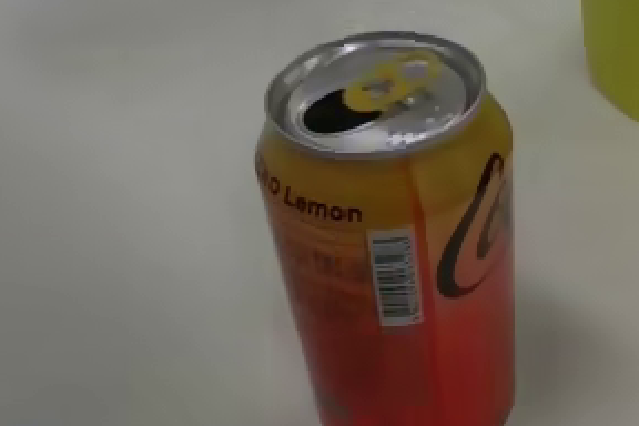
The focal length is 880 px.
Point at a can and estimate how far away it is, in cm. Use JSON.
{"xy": [389, 196], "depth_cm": 19.8}
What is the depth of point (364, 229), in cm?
20.1
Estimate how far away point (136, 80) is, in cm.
48.2
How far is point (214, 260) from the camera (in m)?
0.357
